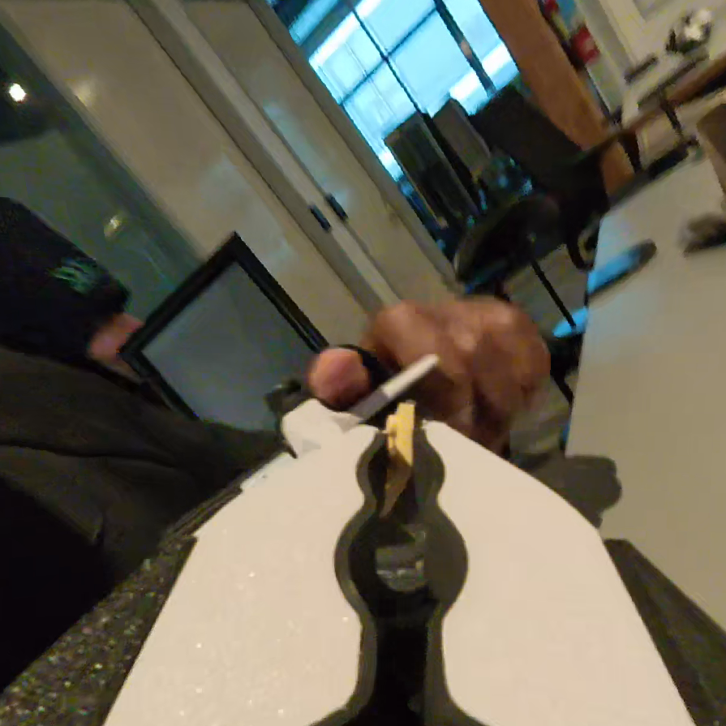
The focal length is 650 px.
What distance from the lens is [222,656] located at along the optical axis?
72mm

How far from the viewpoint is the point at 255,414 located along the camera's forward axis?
37.19 inches

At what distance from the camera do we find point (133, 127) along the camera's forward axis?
293.8cm

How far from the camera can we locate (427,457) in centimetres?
11.4

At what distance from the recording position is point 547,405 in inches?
23.95

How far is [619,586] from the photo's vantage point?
8.1 centimetres

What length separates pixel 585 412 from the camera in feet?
1.367
